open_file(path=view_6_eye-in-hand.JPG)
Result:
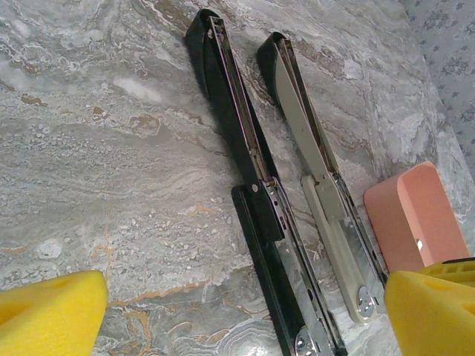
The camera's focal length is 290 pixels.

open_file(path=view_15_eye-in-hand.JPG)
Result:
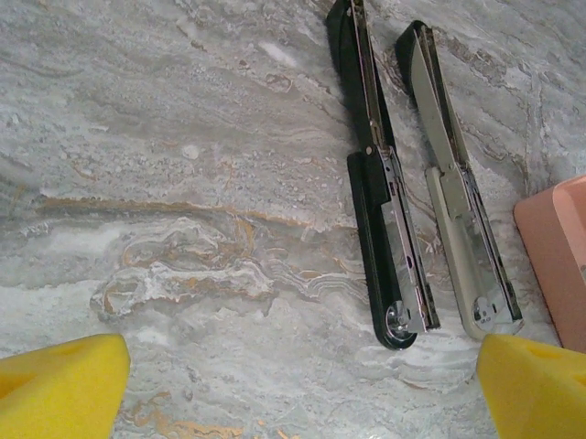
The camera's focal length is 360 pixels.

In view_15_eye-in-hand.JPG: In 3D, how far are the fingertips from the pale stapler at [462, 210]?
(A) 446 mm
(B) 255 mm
B
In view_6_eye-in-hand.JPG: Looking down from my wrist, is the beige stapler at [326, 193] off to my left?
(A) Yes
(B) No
B
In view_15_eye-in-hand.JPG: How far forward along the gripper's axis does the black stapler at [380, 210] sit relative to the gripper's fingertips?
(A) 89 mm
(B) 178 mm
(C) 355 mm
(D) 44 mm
B
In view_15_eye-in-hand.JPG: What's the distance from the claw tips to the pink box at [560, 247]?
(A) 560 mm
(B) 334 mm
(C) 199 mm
B
